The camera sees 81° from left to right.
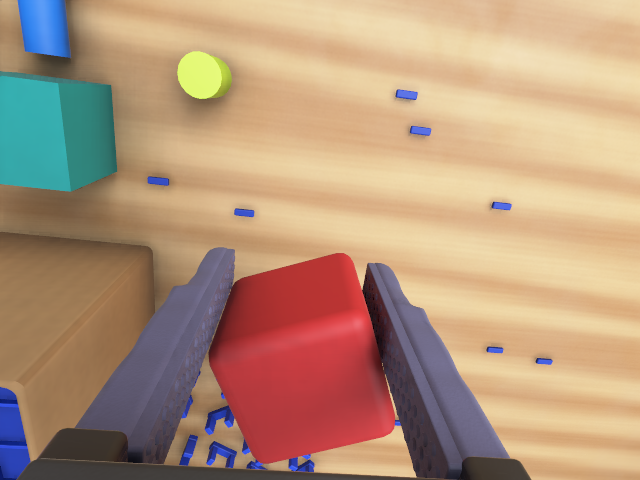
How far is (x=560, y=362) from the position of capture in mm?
334

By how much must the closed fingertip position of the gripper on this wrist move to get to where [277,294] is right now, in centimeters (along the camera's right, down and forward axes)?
(-0.7, 0.6, -2.8)

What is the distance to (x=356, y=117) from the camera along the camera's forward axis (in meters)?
0.248

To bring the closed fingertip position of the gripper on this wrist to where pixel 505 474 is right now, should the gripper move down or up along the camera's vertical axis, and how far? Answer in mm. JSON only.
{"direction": "down", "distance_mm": 30}

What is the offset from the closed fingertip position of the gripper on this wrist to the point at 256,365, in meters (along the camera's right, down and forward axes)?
(-0.011, 0.025, -0.050)

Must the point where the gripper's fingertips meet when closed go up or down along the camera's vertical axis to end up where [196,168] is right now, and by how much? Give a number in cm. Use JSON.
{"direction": "up", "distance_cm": 6.4}

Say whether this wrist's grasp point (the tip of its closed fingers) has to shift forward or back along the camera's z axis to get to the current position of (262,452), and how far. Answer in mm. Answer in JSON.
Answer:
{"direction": "back", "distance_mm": 36}

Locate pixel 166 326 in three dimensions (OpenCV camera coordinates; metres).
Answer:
(-0.042, 0.024, 0.103)

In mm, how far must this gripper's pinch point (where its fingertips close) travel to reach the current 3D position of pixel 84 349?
122

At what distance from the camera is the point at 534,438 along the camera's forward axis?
36.8 centimetres

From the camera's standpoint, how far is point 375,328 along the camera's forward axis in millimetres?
138

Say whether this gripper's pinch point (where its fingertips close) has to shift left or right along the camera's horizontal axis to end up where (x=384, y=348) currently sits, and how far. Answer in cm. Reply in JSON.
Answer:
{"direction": "right", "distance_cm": 3.1}

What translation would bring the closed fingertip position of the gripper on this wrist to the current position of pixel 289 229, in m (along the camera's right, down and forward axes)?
(-0.014, -0.022, 0.108)

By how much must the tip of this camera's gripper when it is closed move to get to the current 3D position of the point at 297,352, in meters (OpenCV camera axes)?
(0.002, 0.021, -0.051)

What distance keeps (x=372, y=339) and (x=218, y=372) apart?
0.165ft

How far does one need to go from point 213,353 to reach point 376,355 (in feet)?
0.172

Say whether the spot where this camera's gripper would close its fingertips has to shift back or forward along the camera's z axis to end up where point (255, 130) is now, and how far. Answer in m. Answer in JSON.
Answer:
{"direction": "forward", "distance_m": 0.081}

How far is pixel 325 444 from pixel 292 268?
0.067 m

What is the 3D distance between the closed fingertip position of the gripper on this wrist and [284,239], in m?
0.113

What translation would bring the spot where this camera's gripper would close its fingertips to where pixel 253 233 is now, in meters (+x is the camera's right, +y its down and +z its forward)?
(-0.040, -0.019, 0.108)
